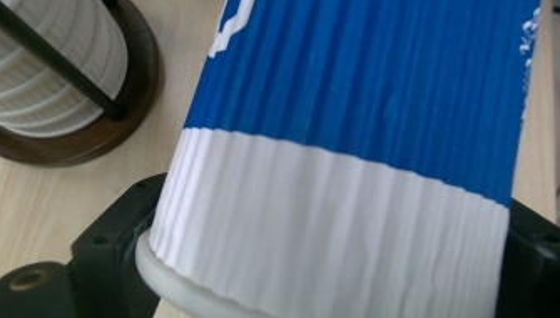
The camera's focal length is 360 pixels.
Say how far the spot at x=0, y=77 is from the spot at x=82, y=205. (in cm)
7.7 cm.
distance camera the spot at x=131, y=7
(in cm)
20.0 cm.
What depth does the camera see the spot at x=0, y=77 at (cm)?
12.7 cm.
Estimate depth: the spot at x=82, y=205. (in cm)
18.3 cm.
